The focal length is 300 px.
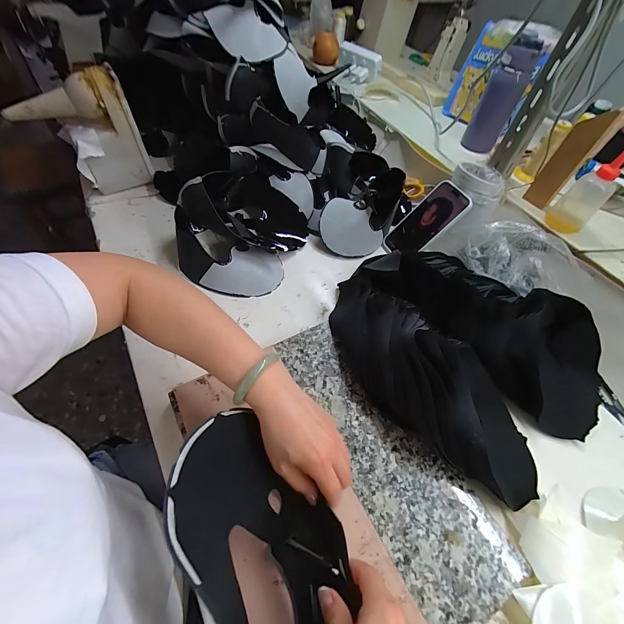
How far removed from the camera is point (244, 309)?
0.52 m

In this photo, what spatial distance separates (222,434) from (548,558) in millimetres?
380

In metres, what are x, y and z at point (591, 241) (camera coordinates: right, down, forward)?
(0.513, -0.130, 0.555)

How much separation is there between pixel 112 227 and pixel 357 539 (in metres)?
0.65

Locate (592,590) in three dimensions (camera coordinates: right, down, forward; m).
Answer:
(0.294, 0.292, 0.317)

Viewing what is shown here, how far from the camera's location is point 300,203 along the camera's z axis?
2.051 feet

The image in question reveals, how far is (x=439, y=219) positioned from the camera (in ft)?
1.89

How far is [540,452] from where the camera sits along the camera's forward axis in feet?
1.38

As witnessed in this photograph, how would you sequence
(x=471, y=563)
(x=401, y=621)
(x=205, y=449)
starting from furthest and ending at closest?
1. (x=471, y=563)
2. (x=205, y=449)
3. (x=401, y=621)

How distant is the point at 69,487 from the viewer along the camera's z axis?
0.716 feet

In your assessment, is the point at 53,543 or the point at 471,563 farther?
the point at 471,563

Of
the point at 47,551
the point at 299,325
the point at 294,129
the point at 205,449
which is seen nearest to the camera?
the point at 47,551

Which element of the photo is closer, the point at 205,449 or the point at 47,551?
the point at 47,551

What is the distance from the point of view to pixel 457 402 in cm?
35.5

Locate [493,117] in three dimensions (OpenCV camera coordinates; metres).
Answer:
(0.431, -0.463, 0.718)

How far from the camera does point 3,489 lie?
0.613 ft

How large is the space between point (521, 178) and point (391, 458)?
72.9 centimetres

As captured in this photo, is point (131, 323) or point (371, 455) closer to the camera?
point (131, 323)

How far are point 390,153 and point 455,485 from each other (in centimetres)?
82.7

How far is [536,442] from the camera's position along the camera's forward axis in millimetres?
427

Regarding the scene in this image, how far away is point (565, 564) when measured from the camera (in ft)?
1.06

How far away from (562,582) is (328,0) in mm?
1701

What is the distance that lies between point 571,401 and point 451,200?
38.4 cm
